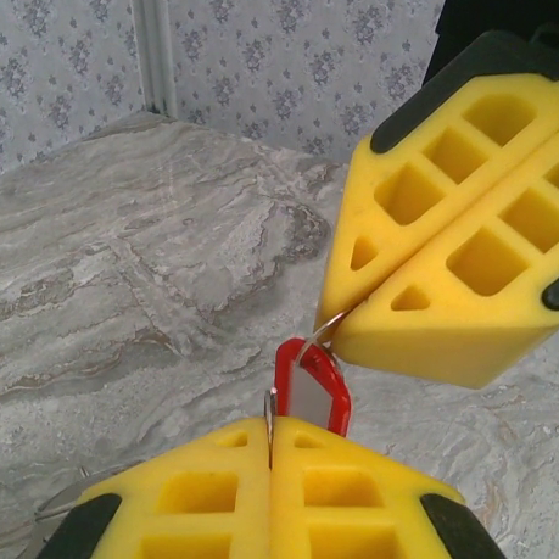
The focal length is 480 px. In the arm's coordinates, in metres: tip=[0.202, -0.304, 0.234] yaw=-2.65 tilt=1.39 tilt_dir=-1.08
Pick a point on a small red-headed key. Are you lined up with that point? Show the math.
Small red-headed key: pixel (311, 389)
Going straight down, the gripper lands: below the picture
Gap right in the picture: about 0.008 m
Gap up in the picture: about 0.009 m
Picture right, in the arm's axes = (cos(yaw), sin(yaw)) = (cos(-2.65), sin(-2.65)) = (-0.882, -0.472)
Picture up, in the arm's axes = (-sin(yaw), cos(yaw)) = (0.472, -0.882)
Move = gap right * picture right + gap up * picture up = 0.008 * (-0.882, -0.472) + 0.009 * (0.472, -0.882) = (-0.003, -0.012) m
Goal = tip + move = (0.202, -0.304) + (-0.003, -0.012) = (0.199, -0.316) m
Length of the move = sqrt((-0.003)^2 + (-0.012)^2) = 0.012 m
Lined up (within 0.02 m)? 0.012 < 0.02, so yes
